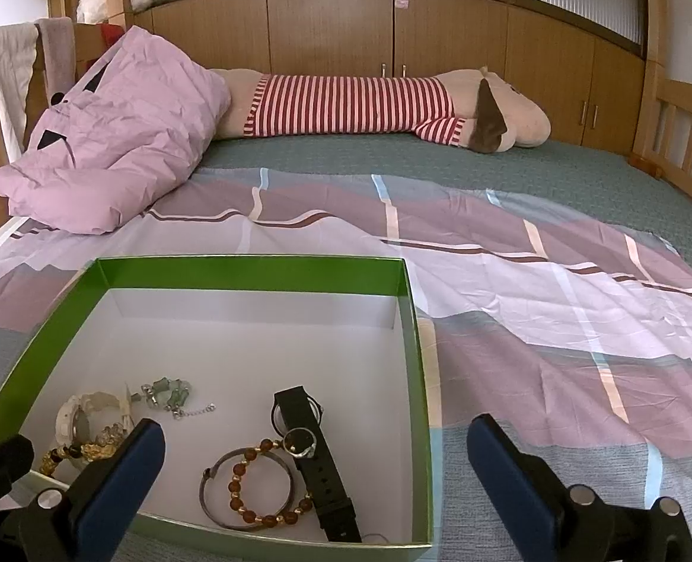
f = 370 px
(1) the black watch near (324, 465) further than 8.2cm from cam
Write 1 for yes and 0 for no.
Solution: 1
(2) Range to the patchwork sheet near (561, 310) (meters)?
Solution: ~0.343m
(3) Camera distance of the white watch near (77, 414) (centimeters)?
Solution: ~19.2cm
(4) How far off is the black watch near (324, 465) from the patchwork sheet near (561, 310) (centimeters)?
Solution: ~30.1cm
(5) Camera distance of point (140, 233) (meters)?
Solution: ~0.461m
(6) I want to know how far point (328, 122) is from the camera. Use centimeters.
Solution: ~86.9cm
